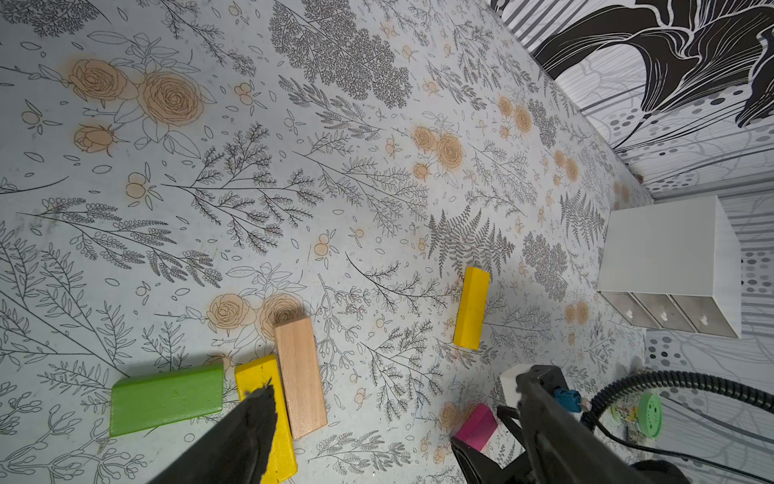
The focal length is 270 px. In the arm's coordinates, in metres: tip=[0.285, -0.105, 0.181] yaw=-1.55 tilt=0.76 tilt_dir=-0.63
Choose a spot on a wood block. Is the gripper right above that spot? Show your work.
Wood block: pixel (294, 335)
Spot straight below the gripper: (297, 327)
Offset right in the picture ≈ -0.003 m
Offset up in the picture ≈ -0.006 m
Picture right, in the arm's axes = (cos(yaw), sin(yaw)) = (cos(-1.55), sin(-1.55)) = (0.021, -1.000)
Picture up, in the arm's axes = (-sin(yaw), cos(yaw)) = (1.000, 0.021)
Move = offset right × picture right + offset up × picture up = -0.003 × (0.021, -1.000) + (-0.006) × (1.000, 0.021) = (-0.006, 0.003) m
Target = tip + move = (0.285, -0.105) + (-0.006, 0.003) = (0.279, -0.102) m
Length of the move = √((-0.006)² + 0.003²) = 0.007 m
Lined up (within 0.02 m)? 0.007 < 0.02, so yes
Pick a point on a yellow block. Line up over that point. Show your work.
Yellow block: pixel (477, 278)
Spot straight below the gripper: (297, 327)
Offset right in the picture ≈ 0.212 m
Offset up in the picture ≈ 0.038 m
Picture right, in the arm's axes = (cos(yaw), sin(yaw)) = (cos(-1.55), sin(-1.55)) = (0.021, -1.000)
Picture up, in the arm's axes = (-sin(yaw), cos(yaw)) = (1.000, 0.021)
Move = offset right × picture right + offset up × picture up = 0.212 × (0.021, -1.000) + 0.038 × (1.000, 0.021) = (0.042, -0.211) m
Target = tip + move = (0.285, -0.105) + (0.042, -0.211) = (0.327, -0.316) m
Length of the move = √(0.042² + (-0.211)²) = 0.215 m
Lined up already (within 0.02 m)? 0.215 ≥ 0.02, so no
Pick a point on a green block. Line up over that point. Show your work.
Green block: pixel (159, 399)
Spot straight below the gripper: (297, 327)
Offset right in the picture ≈ -0.090 m
Offset up in the picture ≈ -0.037 m
Picture right, in the arm's axes = (cos(yaw), sin(yaw)) = (cos(-1.55), sin(-1.55)) = (0.021, -1.000)
Picture up, in the arm's axes = (-sin(yaw), cos(yaw)) = (1.000, 0.021)
Move = offset right × picture right + offset up × picture up = -0.090 × (0.021, -1.000) + (-0.037) × (1.000, 0.021) = (-0.039, 0.089) m
Target = tip + move = (0.285, -0.105) + (-0.039, 0.089) = (0.246, -0.016) m
Length of the move = √((-0.039)² + 0.089²) = 0.097 m
Lined up already (within 0.02 m)? 0.097 ≥ 0.02, so no
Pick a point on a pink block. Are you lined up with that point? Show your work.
Pink block: pixel (479, 427)
Spot straight below the gripper: (297, 327)
Offset right in the picture ≈ 0.214 m
Offset up in the picture ≈ -0.128 m
Picture right, in the arm's axes = (cos(yaw), sin(yaw)) = (cos(-1.55), sin(-1.55)) = (0.021, -1.000)
Picture up, in the arm's axes = (-sin(yaw), cos(yaw)) = (1.000, 0.021)
Move = offset right × picture right + offset up × picture up = 0.214 × (0.021, -1.000) + (-0.128) × (1.000, 0.021) = (-0.124, -0.217) m
Target = tip + move = (0.285, -0.105) + (-0.124, -0.217) = (0.161, -0.322) m
Length of the move = √((-0.124)² + (-0.217)²) = 0.250 m
Lined up (within 0.02 m)? 0.250 ≥ 0.02, so no
